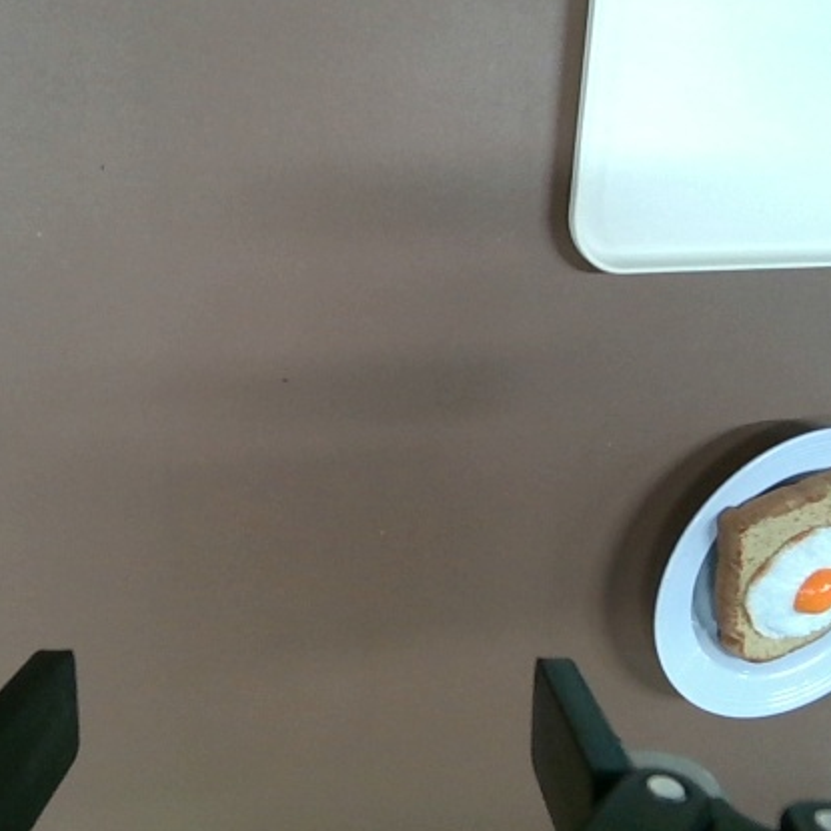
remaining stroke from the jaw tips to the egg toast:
0.303 metres.
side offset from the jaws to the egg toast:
Right 0.256 metres.
